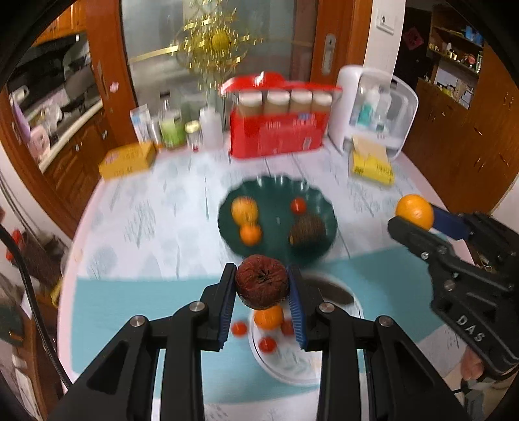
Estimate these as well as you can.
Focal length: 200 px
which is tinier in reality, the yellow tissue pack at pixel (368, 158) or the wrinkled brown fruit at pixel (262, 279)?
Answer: wrinkled brown fruit
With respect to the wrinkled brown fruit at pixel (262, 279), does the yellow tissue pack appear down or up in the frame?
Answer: up
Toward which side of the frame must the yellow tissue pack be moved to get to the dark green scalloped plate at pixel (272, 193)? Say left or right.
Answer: left
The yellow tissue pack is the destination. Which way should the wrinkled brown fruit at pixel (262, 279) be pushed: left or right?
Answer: right
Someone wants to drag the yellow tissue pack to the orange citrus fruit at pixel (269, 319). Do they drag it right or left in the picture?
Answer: left
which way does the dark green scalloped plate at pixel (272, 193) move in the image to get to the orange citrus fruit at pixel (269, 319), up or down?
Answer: down
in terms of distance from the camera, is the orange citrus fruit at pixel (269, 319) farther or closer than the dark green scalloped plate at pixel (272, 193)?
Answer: closer
